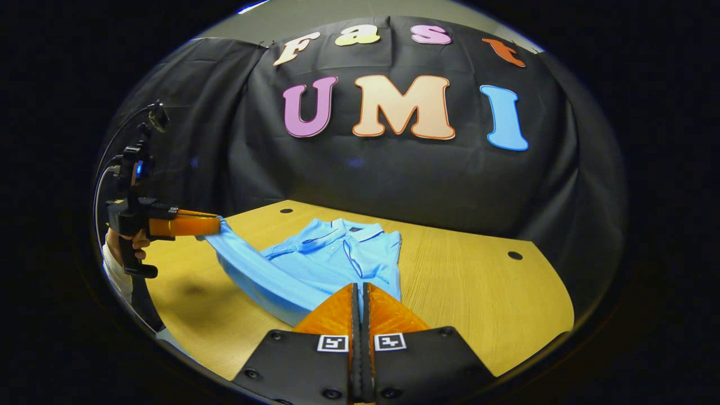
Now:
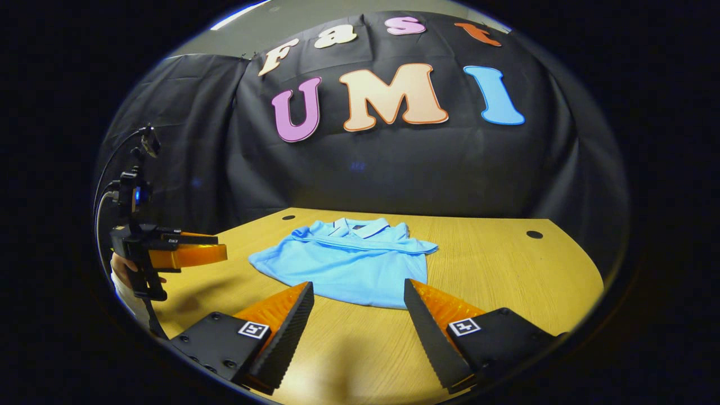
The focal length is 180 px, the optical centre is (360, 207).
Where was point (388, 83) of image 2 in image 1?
[403, 92]
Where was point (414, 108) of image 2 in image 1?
[424, 121]
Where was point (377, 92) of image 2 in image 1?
[390, 100]
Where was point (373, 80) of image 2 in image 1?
[388, 87]
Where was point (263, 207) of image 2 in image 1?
[261, 196]
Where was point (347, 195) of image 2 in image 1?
[346, 196]
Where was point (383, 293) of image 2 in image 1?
hidden
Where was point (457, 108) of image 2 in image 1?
[465, 127]
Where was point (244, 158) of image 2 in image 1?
[248, 146]
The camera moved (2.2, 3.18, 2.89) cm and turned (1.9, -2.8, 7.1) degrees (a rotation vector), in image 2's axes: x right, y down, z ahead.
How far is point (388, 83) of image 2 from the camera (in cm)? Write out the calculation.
Same point in image 1: (403, 92)
Lens distortion: too large to triangulate
Estimated depth ~ 48.6 cm
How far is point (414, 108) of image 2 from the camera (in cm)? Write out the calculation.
Same point in image 1: (424, 121)
Lens distortion: too large to triangulate
Estimated depth ~ 48.7 cm
